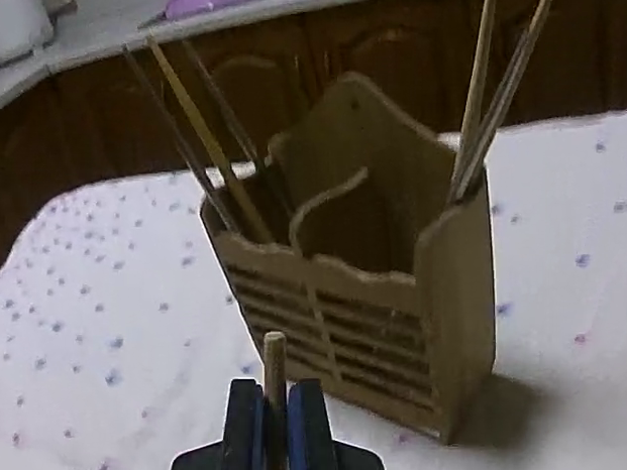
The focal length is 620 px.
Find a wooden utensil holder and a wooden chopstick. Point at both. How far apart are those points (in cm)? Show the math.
Wooden utensil holder: at (397, 334), depth ≈ 29.8 cm
Wooden chopstick: at (240, 193), depth ≈ 35.9 cm
Gap in the image plane ≈ 10.7 cm
Depth gap = 35.9 - 29.8 = 6.1 cm
Straight-line distance = sqrt(gap in the image plane^2 + depth gap^2) = sqrt(10.7^2 + 6.1^2) = 12.3 cm
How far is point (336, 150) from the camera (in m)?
0.347
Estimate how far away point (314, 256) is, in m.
0.316
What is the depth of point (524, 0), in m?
1.121
